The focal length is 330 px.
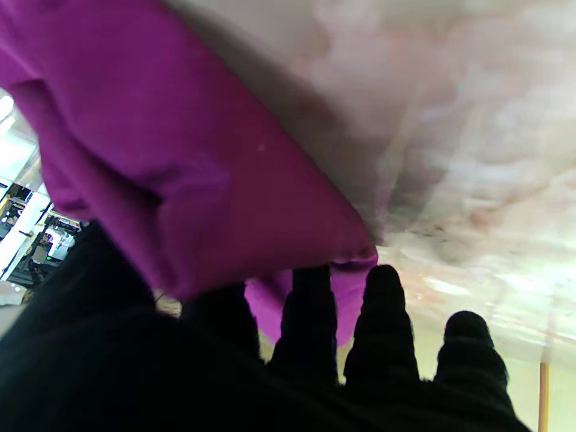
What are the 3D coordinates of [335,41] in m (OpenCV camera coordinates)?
(0.010, -0.035, 0.065)

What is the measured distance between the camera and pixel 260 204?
0.090 m

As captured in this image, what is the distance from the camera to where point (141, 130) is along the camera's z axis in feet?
0.267

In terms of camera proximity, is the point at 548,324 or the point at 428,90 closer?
the point at 428,90

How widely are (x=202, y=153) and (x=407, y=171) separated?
0.059 meters

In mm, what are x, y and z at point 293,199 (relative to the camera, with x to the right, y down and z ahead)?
(2, -5, 94)

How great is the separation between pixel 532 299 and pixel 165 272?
0.186 metres

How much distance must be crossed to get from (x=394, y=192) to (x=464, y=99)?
0.162 feet

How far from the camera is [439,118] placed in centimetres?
7.3

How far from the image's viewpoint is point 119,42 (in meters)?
0.075

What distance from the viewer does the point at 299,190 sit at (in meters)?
0.094

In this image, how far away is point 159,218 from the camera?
0.086 metres

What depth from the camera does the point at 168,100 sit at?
0.258 ft

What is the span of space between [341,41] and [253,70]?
0.025 m

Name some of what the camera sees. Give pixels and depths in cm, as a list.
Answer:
- shorts (179, 150): 8.3 cm

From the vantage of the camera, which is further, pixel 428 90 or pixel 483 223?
pixel 483 223

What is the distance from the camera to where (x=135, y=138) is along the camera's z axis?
0.082 meters

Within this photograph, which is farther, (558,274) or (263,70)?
(558,274)
